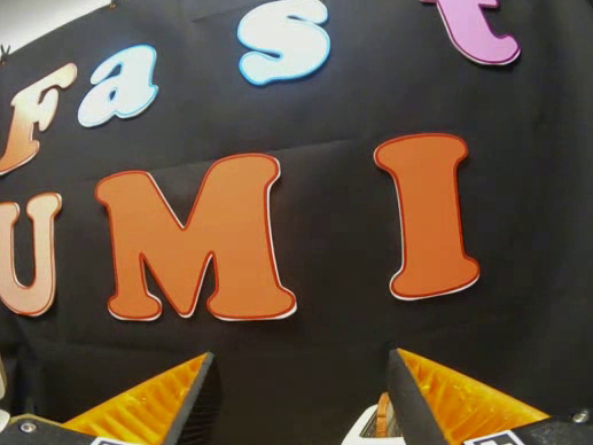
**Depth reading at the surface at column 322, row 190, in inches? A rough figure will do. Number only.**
24

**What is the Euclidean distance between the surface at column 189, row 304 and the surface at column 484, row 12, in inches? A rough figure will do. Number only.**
38

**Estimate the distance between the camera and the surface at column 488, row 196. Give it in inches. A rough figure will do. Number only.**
23

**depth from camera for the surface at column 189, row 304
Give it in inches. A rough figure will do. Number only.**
24

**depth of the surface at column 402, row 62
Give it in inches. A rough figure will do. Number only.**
25

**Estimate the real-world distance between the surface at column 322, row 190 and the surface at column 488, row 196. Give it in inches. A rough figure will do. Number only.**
12

